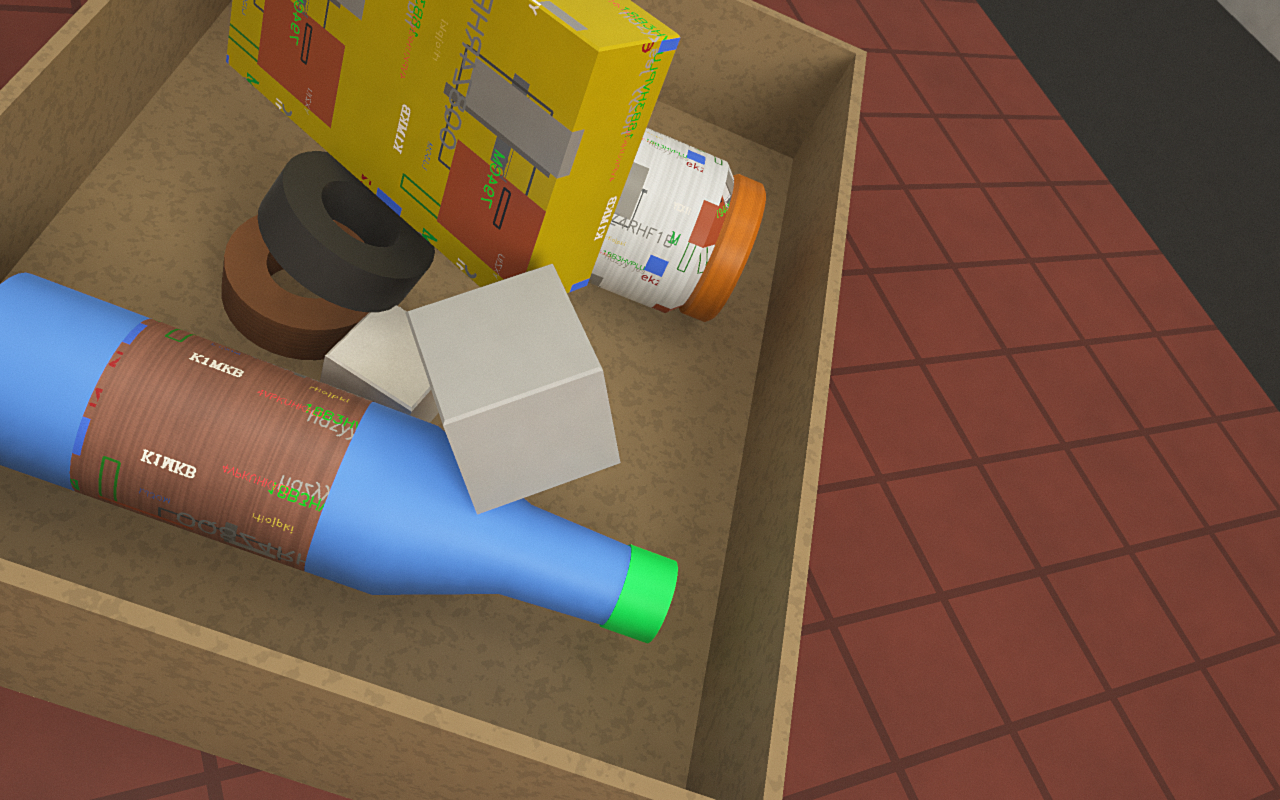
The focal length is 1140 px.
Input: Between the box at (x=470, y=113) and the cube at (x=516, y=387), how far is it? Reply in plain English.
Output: Around 9.7 centimeters.
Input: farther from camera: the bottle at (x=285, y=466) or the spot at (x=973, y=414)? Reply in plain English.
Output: I'd go with the spot at (x=973, y=414).
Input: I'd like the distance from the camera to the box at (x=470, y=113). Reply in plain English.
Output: About 36.7 centimeters.
